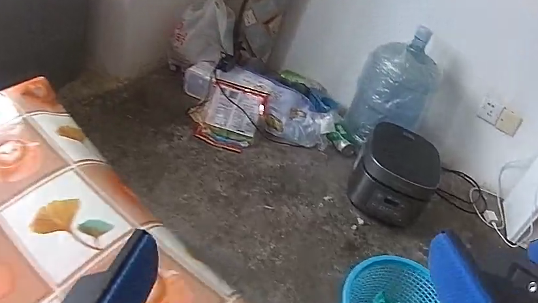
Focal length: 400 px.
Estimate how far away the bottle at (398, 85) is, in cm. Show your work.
Real size ≈ 24.8 cm
Opposite edges: (363, 69), (428, 100)
Size in the image = √((428 - 363)² + (100 - 69)²) = 72 px
Depth = focal length × real size / size in the image = 400 × 24.8 / 72 = 137.8 cm
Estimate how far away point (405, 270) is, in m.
0.779
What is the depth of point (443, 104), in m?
1.467
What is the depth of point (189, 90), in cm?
136.8
